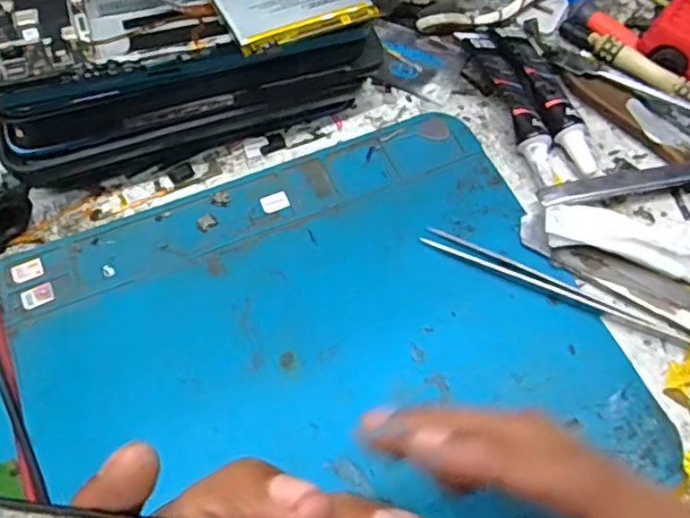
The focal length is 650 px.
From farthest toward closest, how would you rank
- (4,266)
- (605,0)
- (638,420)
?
(605,0)
(4,266)
(638,420)

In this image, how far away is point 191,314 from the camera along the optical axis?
0.948 feet

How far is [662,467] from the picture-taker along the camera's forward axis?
0.858 ft

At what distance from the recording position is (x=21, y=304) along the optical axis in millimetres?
293

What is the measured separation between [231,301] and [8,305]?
96mm

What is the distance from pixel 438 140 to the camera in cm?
33.1

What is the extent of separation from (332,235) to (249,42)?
0.321 feet

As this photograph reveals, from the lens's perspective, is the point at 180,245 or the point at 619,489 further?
the point at 180,245

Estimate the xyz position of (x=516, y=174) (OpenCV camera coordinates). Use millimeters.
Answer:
(87, -44, 326)

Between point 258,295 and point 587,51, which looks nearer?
point 258,295

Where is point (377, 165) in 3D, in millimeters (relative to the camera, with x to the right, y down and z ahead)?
(17, -48, 324)

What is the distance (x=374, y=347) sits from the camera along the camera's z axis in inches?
11.19

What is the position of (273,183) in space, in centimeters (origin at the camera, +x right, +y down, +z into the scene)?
(-3.5, -3.8, 31.9)

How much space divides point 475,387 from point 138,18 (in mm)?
209

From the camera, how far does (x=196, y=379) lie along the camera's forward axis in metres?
0.278

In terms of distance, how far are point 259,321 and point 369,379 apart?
5.3 centimetres

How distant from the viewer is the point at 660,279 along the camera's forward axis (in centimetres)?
29.3

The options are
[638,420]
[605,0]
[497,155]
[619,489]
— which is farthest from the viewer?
[605,0]

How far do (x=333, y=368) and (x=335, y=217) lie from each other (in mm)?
71

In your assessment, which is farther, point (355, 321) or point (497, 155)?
point (497, 155)

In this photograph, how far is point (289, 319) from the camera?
29.0cm

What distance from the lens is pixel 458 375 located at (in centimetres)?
27.9

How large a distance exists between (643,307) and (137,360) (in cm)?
21.8
